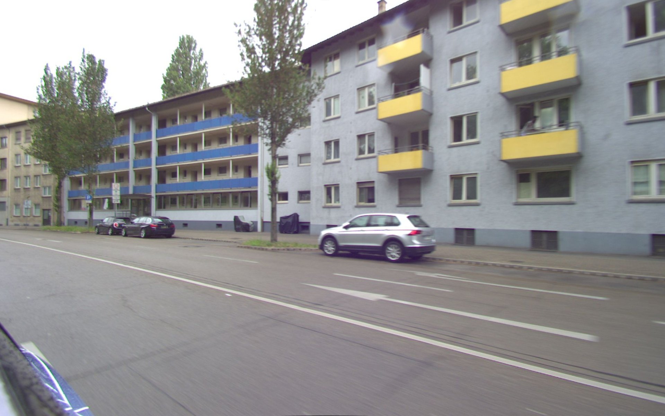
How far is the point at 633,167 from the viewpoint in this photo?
12048 millimetres

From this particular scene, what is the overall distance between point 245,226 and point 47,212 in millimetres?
31803

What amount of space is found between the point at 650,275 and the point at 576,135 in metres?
5.46

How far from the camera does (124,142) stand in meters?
37.0

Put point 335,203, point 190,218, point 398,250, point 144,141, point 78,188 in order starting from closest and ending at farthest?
point 398,250
point 335,203
point 190,218
point 144,141
point 78,188

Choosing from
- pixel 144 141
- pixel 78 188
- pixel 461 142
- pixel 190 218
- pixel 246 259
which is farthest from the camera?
pixel 78 188

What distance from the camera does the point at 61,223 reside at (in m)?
34.2

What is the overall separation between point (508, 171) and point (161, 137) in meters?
30.9

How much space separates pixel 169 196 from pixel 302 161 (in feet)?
50.7

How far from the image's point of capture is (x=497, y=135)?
1500 centimetres

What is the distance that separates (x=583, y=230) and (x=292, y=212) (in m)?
17.4

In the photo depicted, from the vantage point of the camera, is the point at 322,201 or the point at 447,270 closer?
the point at 447,270

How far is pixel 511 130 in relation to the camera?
14635mm

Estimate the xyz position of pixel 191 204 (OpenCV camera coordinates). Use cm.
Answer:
(-1314, -19, 3333)

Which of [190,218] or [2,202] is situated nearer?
[190,218]

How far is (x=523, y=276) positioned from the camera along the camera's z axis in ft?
29.8

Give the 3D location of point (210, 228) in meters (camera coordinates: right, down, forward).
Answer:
(-10.14, 1.83, 29.87)

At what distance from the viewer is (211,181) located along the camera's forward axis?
31973 mm

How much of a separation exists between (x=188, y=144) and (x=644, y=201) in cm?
3318

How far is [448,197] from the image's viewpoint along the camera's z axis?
16467 mm

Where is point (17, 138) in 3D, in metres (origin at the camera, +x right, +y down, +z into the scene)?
(-40.39, -8.72, 45.10)

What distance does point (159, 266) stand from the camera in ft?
33.4

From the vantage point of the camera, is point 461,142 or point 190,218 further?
point 190,218
